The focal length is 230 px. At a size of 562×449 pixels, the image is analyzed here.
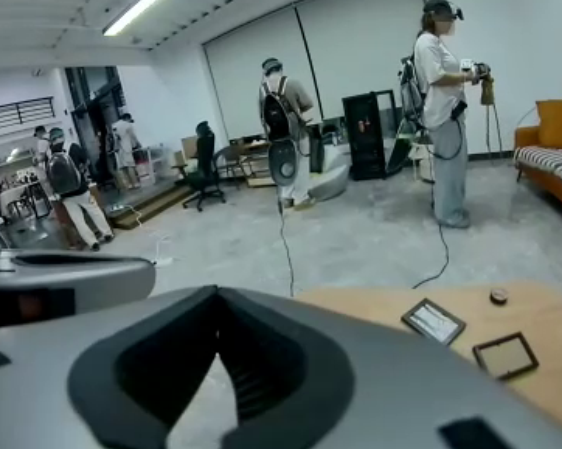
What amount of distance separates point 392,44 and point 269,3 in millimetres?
1760

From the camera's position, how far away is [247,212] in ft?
8.868

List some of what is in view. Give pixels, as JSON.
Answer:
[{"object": "standing person", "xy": [444, 114]}]

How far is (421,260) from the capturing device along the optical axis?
1507 millimetres

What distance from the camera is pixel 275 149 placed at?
217.3 centimetres

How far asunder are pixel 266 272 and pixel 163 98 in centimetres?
378.2

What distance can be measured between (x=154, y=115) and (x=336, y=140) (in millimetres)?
3385

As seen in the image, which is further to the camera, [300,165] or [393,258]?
[300,165]

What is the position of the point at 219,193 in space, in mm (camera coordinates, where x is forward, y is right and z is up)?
(3274, -877, 436)

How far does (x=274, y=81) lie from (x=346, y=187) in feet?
4.979

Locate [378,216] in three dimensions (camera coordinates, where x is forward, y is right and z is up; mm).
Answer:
(2110, 862, 51)

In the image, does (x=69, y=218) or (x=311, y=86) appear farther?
(x=311, y=86)

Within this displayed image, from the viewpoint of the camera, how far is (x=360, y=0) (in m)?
2.272

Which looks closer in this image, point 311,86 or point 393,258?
point 393,258

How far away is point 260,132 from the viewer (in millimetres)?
3610

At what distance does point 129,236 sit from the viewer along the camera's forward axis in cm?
251.1

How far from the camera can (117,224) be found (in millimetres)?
2763

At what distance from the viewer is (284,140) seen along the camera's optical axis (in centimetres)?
209.6
